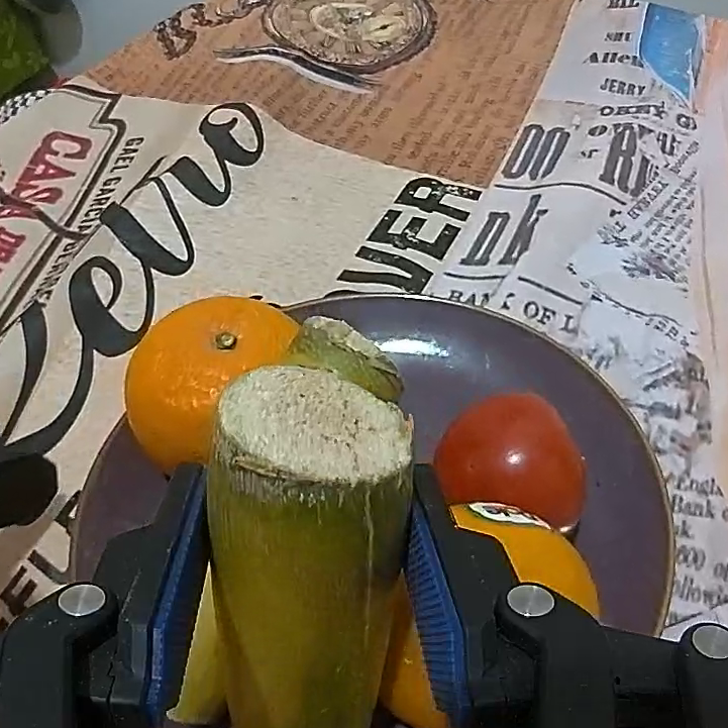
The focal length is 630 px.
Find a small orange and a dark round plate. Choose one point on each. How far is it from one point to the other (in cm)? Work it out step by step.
Small orange: pixel (196, 348), depth ≈ 19.3 cm
Dark round plate: pixel (454, 352), depth ≈ 23.2 cm
Difference in the image plane ≈ 9.1 cm
Depth difference = 23.2 − 19.3 = 3.9 cm
Total distance = √(difference in the image plane² + depth difference²) = √(9.1² + 3.9²) = 9.9 cm
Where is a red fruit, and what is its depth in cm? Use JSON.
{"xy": [510, 448], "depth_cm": 16.3}
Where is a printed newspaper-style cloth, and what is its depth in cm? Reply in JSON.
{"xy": [690, 198], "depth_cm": 27.8}
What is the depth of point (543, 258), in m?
0.269
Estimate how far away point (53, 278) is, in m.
0.304
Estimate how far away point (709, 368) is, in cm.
21.5
